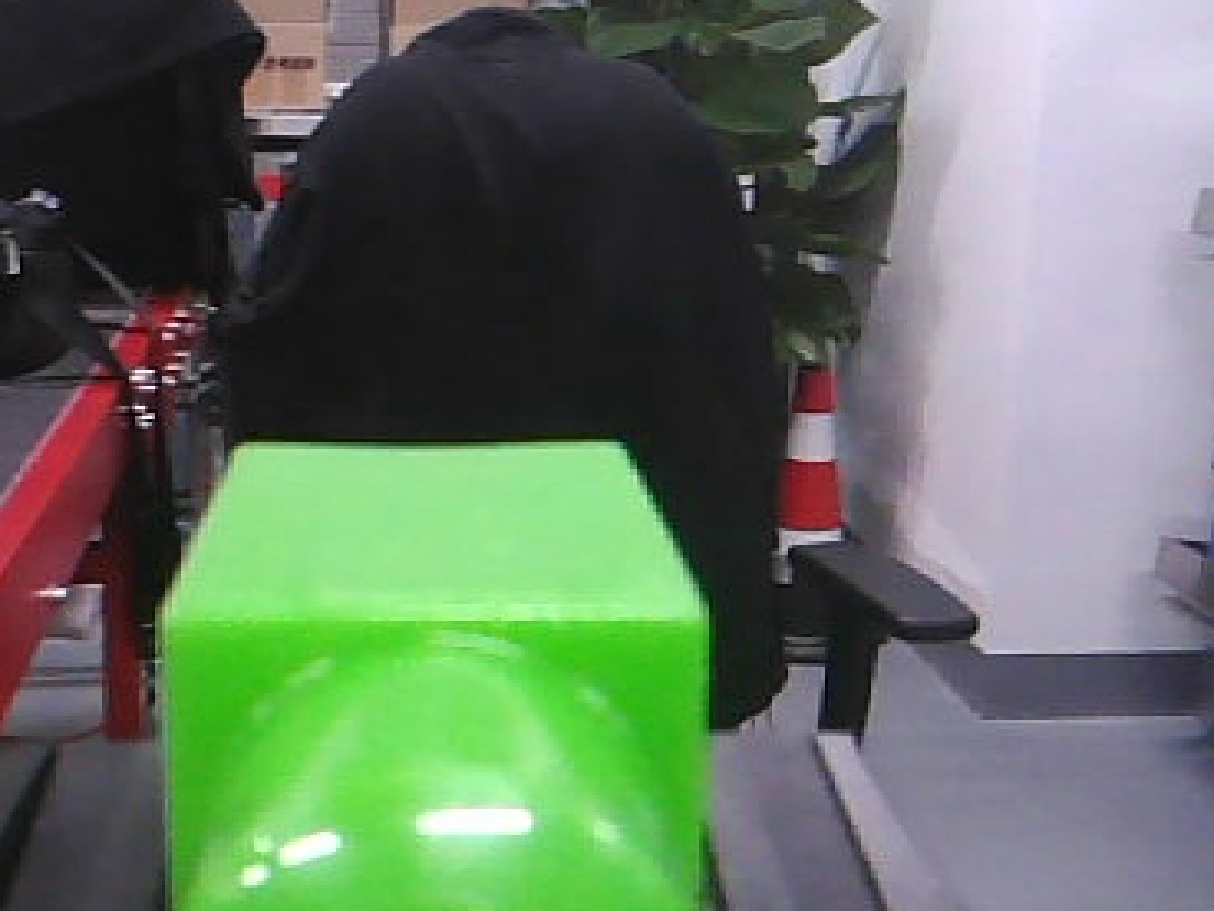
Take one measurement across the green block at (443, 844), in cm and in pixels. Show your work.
Real size ≈ 2.8 cm
Opposite edges: (173, 844), (701, 844)
Size in pixels = 701 - 173 = 528 px
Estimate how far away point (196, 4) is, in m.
1.95
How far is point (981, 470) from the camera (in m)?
2.61
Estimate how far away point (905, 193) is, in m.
2.88
